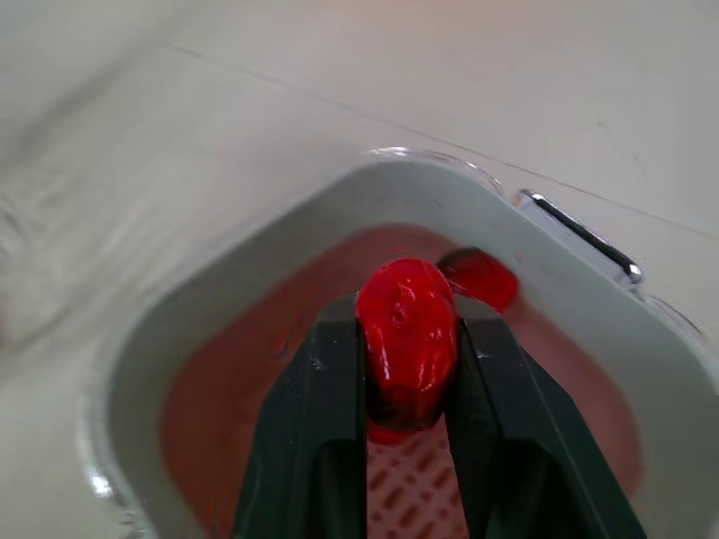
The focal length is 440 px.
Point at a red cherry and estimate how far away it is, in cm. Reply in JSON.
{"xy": [406, 311], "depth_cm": 7.5}
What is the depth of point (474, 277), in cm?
16.3
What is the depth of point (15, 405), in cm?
17.6
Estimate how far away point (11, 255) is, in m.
0.213
